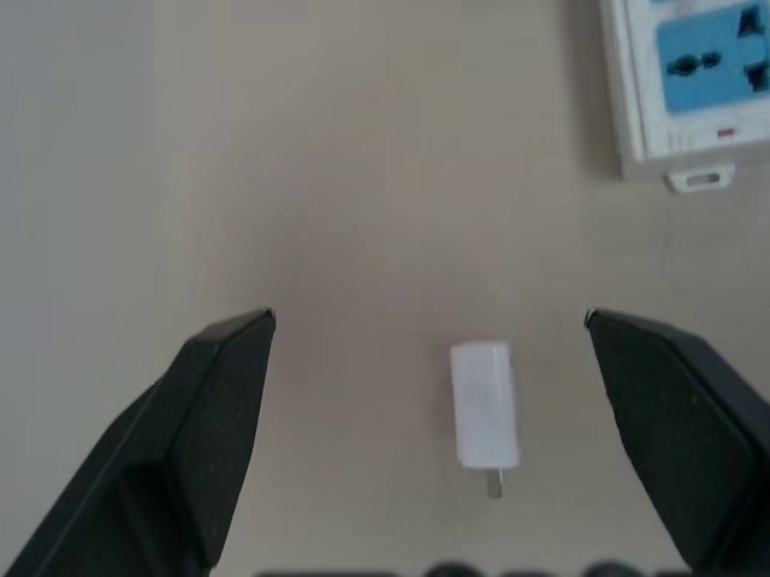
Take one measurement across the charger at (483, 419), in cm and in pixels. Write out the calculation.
Actual span ≈ 2.2 cm
Edge pixels: (455, 421), (516, 417)
Span in the image = √((516 − 455)² + (421 − 417)²) = 61 px
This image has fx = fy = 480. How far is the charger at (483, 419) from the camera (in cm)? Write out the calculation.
Distance = focal length × actual span / span in the image = 480 × 2.2 / 61 = 17.3 cm
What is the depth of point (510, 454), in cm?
17.0
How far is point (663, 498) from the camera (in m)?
0.077
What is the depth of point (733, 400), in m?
0.063
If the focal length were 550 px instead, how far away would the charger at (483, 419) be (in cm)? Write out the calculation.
Distance = focal length × actual span / span in the image = 550 × 2.2 / 61 = 19.8 cm
